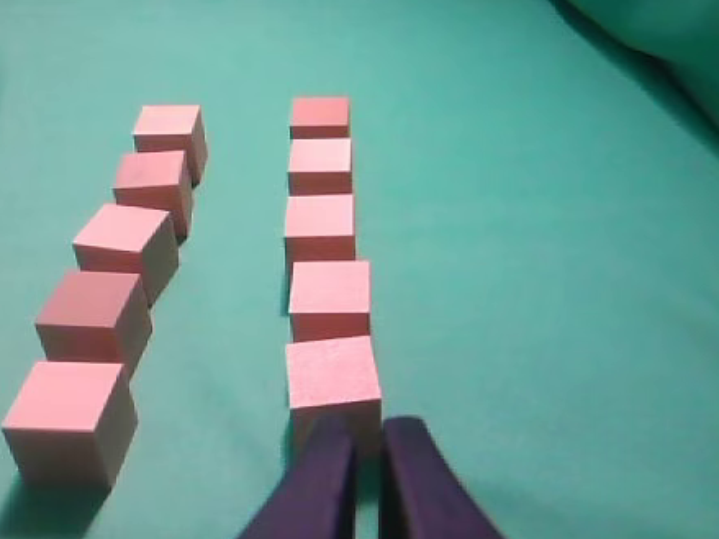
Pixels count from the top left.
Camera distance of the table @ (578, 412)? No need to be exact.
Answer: 289 millimetres
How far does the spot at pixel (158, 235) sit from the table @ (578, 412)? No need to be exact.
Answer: 181 millimetres
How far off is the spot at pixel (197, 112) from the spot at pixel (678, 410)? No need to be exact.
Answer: 264 millimetres
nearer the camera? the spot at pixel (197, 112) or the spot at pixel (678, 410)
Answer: the spot at pixel (678, 410)
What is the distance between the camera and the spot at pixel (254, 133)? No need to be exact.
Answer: 443 millimetres
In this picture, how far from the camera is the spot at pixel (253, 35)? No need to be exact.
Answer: 551 millimetres
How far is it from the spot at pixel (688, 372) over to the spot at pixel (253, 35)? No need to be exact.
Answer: 375 millimetres
